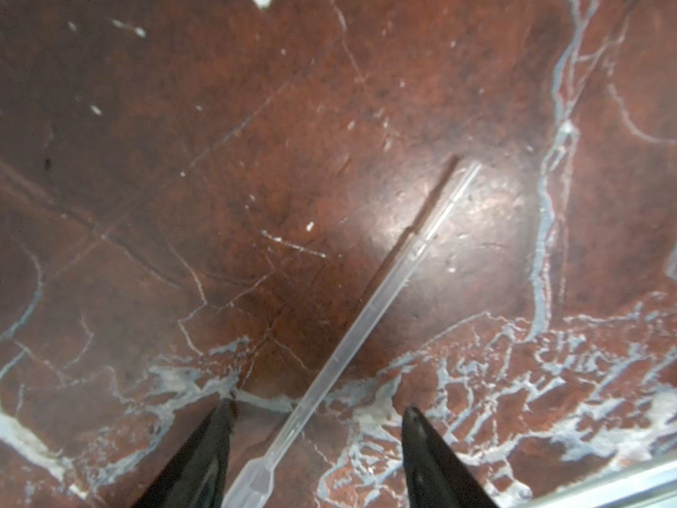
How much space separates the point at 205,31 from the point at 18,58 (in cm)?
4.1

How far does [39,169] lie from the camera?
0.07 m

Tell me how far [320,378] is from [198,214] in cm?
5.9

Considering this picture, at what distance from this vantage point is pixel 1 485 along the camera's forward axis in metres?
0.10

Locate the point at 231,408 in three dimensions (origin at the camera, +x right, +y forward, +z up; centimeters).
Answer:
(-3.5, 9.8, -4.7)

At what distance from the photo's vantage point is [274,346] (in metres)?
0.09

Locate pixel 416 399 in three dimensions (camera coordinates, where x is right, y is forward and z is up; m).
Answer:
(0.025, 0.104, -0.045)

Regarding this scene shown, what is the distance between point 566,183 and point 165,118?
0.334 ft

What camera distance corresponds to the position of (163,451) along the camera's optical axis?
0.10m

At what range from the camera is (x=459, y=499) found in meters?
0.06

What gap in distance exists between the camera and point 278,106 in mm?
71

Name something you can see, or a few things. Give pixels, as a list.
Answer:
- clear pipette [371, 304]

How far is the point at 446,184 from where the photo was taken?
0.268 ft

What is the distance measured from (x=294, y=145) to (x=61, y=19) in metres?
0.05

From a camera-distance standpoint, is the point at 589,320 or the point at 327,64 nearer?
the point at 327,64

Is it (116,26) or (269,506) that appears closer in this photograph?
(116,26)

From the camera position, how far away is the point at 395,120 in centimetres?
7.5

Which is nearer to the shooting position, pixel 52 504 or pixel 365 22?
pixel 365 22
